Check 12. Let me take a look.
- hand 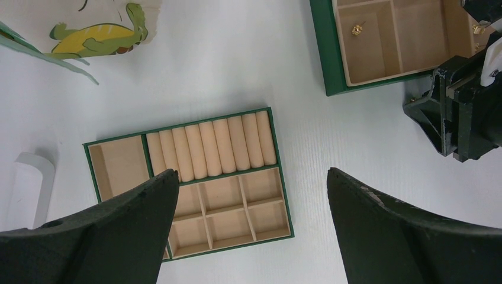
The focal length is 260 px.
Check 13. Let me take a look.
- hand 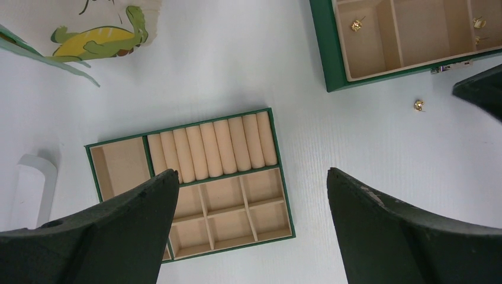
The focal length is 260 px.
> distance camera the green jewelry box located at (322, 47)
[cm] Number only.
29.1
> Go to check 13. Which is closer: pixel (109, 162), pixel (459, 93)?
pixel (459, 93)
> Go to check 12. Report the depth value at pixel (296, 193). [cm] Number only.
31.7
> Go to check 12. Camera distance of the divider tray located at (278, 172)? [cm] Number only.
29.6
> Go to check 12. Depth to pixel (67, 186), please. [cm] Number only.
31.0
